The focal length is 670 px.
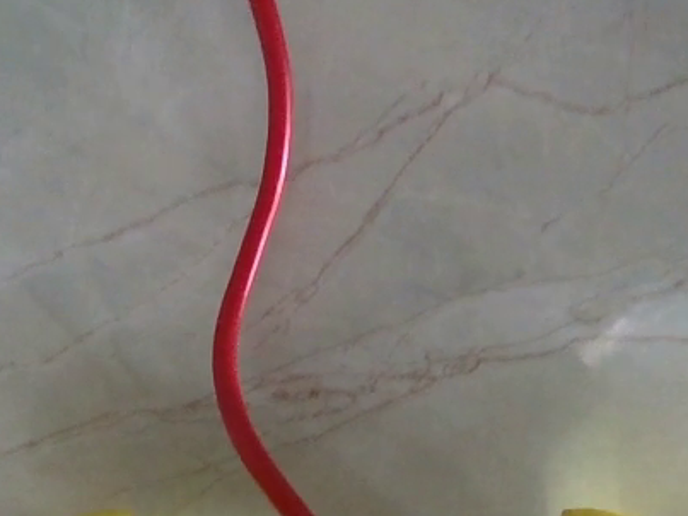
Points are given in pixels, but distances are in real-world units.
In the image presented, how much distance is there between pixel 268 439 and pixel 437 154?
0.04 metres

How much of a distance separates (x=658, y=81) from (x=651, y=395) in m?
0.04

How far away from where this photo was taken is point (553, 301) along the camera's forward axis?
0.09 metres

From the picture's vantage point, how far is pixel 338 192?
8.8 cm

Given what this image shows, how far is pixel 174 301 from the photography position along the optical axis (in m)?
0.09

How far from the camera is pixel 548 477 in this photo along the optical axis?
0.09m

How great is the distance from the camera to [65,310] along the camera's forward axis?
8.8cm

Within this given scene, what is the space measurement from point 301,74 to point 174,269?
3.0 cm

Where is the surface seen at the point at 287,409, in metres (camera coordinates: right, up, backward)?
(-0.008, -0.021, -0.091)

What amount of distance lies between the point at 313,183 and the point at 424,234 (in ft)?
0.05

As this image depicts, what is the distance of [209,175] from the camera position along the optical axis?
0.09 meters

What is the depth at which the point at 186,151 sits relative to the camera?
0.284ft

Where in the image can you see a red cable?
(262, 224)

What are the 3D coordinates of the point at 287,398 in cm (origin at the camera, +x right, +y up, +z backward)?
(-0.8, -1.9, -9.1)

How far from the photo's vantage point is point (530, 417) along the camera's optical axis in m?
0.09

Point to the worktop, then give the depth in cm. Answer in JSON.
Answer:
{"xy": [623, 137], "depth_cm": 8.9}
